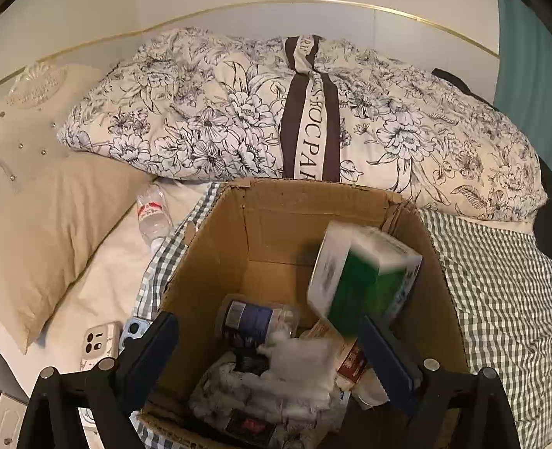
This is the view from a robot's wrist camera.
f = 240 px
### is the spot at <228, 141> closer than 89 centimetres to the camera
Yes

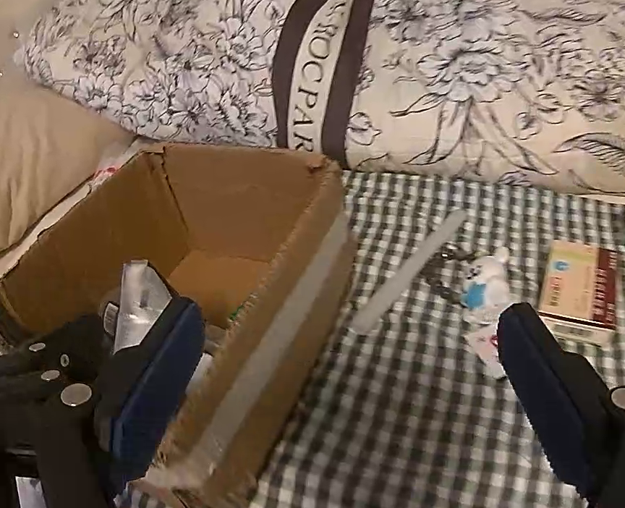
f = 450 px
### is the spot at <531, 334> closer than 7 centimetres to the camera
No

